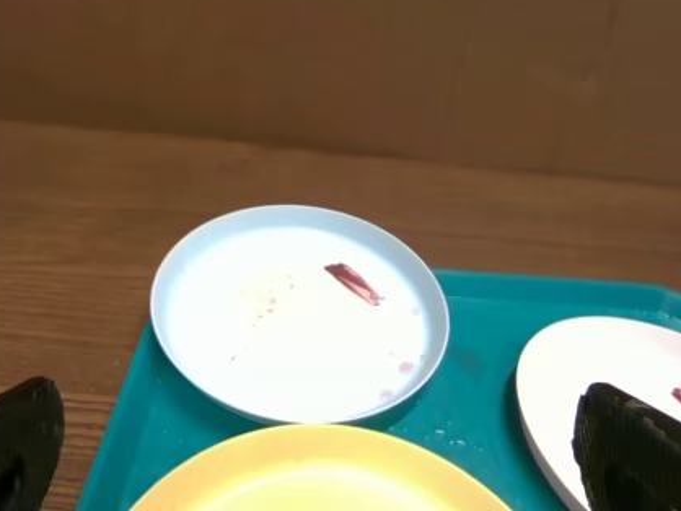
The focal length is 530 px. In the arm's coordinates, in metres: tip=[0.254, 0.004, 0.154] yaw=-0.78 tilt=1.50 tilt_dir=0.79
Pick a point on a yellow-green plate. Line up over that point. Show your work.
Yellow-green plate: pixel (318, 476)
Going straight down, the gripper lands: below the picture
Gap right in the picture ≈ 0.018 m
Gap up in the picture ≈ 0.091 m
Picture right, in the arm's axes = (cos(yaw), sin(yaw)) = (cos(-0.78), sin(-0.78)) = (0.711, -0.703)
Picture up, in the arm's axes = (-sin(yaw), cos(yaw)) = (0.703, 0.711)
Move = gap right × picture right + gap up × picture up = 0.018 × (0.711, -0.703) + 0.091 × (0.703, 0.711) = (0.077, 0.052) m
Goal = tip + move = (0.254, 0.004) + (0.077, 0.052) = (0.331, 0.056) m
Length of the move = √(0.077² + 0.052²) = 0.093 m
Lined up before moving (within 0.02 m)? 0.093 ≥ 0.02, so no
